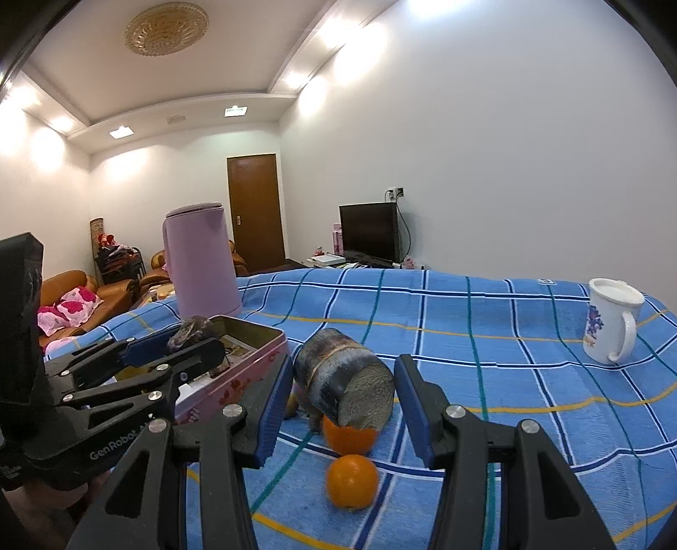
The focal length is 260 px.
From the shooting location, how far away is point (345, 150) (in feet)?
8.125

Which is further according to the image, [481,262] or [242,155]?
[242,155]

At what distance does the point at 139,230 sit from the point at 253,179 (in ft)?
7.161

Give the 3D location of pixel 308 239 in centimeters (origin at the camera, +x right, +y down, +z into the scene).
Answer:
(-42.1, -51.1, 369.8)

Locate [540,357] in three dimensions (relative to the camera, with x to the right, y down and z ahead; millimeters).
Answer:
(264, 103, 255)

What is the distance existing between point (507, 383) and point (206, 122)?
4.942m

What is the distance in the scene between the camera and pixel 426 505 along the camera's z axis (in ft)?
0.382

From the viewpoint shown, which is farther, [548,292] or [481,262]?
[481,262]

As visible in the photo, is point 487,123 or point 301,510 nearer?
point 301,510

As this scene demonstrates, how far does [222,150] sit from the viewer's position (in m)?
3.884

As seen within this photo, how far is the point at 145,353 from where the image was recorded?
0.473 feet

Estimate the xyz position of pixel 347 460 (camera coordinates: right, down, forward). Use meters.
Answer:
(0.006, 0.121, 0.141)

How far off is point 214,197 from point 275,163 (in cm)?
125.8

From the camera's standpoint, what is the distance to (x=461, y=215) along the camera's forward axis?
1.468m

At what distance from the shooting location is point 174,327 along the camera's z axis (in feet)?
0.560

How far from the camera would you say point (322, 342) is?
0.121 meters

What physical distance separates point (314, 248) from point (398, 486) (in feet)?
11.361

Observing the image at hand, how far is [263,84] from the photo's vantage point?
2925 mm

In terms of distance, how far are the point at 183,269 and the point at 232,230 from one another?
413.6 centimetres

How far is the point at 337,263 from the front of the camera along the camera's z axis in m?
2.388

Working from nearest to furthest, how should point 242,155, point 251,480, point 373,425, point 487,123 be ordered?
point 373,425
point 251,480
point 487,123
point 242,155

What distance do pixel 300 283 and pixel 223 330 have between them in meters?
0.186

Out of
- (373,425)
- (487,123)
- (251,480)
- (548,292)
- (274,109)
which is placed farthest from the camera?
(274,109)
